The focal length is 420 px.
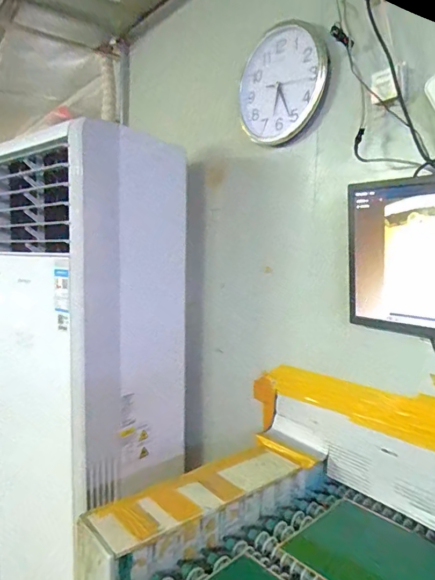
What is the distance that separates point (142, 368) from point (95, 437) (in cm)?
21.1

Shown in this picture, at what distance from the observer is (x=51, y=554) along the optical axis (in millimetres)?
1419

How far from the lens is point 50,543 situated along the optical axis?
1426 mm

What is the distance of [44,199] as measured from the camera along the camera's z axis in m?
1.108

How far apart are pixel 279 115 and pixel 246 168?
0.214 meters

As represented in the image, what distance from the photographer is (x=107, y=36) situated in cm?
145.5

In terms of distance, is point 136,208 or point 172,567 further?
point 136,208

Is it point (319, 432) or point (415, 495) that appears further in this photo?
point (319, 432)

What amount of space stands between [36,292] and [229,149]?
68.5 centimetres

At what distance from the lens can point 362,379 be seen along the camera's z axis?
3.193 feet

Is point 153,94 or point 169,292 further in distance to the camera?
point 153,94

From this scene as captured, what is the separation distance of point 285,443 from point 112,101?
51.74 inches

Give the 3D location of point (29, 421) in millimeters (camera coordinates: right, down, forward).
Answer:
(-623, 436, 1401)

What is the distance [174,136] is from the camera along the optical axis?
64.77 inches

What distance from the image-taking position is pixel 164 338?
1.218m

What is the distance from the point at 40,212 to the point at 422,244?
0.918 meters

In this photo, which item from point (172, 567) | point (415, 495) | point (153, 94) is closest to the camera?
point (172, 567)

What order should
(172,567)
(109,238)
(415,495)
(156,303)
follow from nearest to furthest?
(172,567) < (415,495) < (109,238) < (156,303)

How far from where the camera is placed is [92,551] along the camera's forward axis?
761 mm

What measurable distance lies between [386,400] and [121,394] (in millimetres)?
658

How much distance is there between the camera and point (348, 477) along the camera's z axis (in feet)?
3.283

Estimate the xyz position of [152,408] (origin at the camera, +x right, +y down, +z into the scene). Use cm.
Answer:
(-18.3, 33.4, 119.6)

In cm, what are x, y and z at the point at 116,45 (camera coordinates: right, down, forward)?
(-34.7, -84.3, 145.9)
